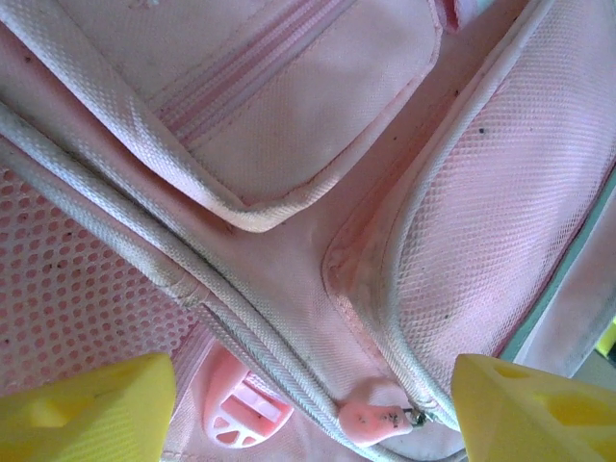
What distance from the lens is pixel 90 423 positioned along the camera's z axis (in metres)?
0.061

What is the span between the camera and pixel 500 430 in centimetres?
6.9

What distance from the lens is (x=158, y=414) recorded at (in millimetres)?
85

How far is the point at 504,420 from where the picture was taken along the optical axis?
6.8cm

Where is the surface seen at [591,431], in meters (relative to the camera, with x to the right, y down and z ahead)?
(0.046, 0.032, 0.060)

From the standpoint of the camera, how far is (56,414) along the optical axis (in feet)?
0.217

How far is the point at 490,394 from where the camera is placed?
0.236ft

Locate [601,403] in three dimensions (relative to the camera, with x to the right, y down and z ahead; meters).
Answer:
(0.051, 0.030, 0.065)

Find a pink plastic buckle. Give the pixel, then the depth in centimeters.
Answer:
[242,409], 12.8 centimeters

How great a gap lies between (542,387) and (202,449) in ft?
0.352

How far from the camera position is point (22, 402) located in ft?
0.215

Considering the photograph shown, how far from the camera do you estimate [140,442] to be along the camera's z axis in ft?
0.252

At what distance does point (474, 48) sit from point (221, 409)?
0.158 m

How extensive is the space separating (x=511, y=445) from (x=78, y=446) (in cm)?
7.1

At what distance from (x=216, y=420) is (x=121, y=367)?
0.060m
